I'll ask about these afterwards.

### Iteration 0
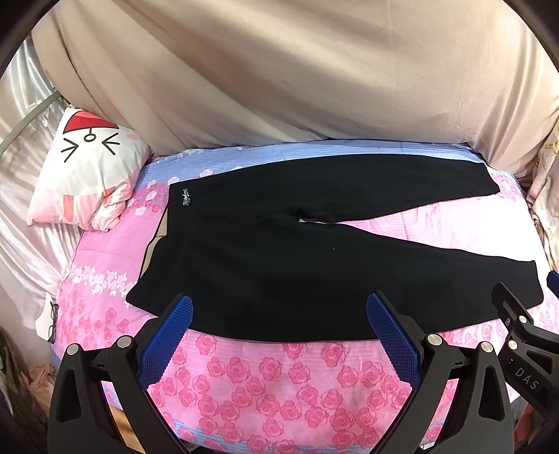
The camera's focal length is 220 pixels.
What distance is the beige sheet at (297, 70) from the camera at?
approx. 33.3cm

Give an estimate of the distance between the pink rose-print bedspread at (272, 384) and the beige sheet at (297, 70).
approx. 53.7cm


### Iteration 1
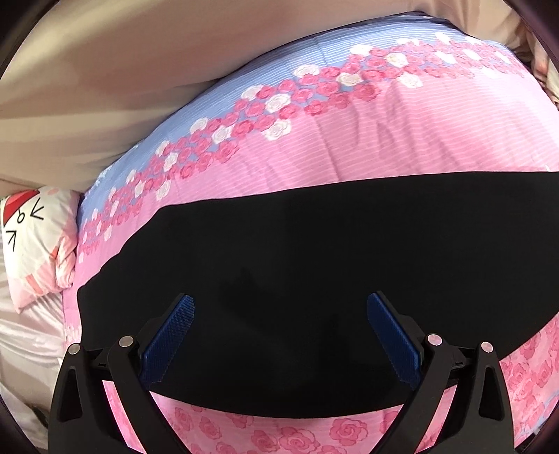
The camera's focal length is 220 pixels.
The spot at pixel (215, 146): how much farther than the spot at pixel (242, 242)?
approx. 8.5cm

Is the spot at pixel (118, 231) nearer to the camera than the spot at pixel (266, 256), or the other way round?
the spot at pixel (266, 256)


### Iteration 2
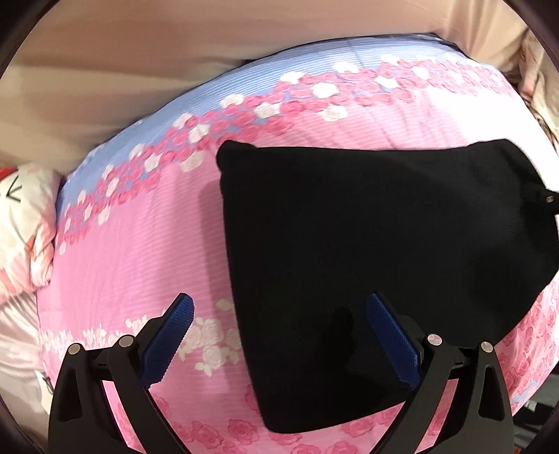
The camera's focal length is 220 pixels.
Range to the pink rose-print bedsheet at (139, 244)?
approx. 24.4cm

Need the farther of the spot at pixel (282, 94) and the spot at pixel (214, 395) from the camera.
the spot at pixel (282, 94)

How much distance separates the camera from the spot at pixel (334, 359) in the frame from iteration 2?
approx. 13.0cm

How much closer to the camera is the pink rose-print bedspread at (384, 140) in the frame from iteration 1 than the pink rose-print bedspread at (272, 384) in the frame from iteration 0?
5.9cm

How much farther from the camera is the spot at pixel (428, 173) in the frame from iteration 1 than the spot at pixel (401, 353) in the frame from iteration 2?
9.5cm

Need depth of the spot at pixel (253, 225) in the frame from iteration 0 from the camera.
approx. 41.3cm

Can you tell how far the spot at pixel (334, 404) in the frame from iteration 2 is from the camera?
approx. 11.6cm

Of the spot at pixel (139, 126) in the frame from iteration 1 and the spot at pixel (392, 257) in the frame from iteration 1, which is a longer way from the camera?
the spot at pixel (139, 126) in the frame from iteration 1

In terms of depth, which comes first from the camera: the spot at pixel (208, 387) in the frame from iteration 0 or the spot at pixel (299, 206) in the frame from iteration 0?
the spot at pixel (208, 387) in the frame from iteration 0

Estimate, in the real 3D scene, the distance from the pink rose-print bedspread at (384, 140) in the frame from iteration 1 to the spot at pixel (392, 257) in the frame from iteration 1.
approx. 12.5cm

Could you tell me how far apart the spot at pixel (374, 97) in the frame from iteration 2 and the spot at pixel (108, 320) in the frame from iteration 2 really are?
approx. 49.8cm

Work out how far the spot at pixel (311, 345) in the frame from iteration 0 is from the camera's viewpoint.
approx. 27.5cm

